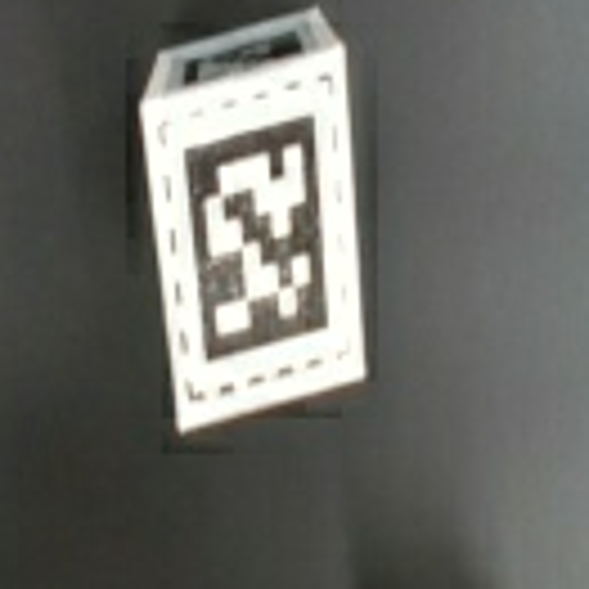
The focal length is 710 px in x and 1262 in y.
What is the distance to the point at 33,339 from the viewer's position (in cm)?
13.9

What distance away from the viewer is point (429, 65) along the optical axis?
13.8 cm

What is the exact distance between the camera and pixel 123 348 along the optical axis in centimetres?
14.1

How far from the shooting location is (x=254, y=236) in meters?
0.108

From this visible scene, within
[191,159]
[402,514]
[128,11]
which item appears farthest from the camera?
[402,514]

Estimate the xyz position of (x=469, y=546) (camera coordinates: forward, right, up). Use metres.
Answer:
(0.157, 0.039, -0.031)

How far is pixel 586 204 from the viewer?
0.146 meters

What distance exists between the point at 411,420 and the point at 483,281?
0.022m

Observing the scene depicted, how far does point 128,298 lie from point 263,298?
4.0cm

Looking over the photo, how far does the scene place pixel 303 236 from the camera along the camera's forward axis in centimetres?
10.9

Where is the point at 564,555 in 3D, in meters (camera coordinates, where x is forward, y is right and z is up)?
(0.160, 0.060, -0.033)

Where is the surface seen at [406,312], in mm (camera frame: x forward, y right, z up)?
(146, 23, -2)

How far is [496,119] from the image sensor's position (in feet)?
0.463

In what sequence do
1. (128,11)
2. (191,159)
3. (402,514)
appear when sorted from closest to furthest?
(191,159) → (128,11) → (402,514)

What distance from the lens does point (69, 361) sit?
0.141 meters

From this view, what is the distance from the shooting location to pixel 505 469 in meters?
0.155

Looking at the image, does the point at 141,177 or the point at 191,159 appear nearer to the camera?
the point at 191,159

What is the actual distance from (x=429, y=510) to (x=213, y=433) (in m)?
0.048

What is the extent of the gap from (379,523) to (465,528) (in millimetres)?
19

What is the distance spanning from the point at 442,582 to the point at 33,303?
0.305 ft

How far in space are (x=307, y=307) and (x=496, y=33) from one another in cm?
5.4

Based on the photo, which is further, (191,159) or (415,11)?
(415,11)
